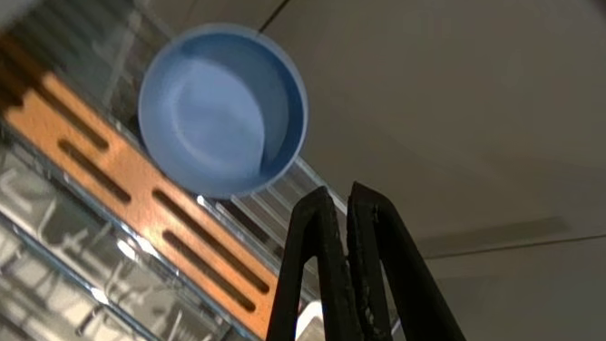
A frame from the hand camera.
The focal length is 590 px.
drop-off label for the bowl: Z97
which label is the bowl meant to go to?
Z97

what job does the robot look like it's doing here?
it seems to be loading or unloading dishes at a wire rack.

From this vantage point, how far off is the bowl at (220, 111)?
449 mm.

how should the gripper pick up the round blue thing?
pinch it gently by the rim

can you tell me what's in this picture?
a dark two-fingered gripper hovers near a blue bowl sitting on a metal wire rack with an orange slotted strip, next to a plain greyish surface.

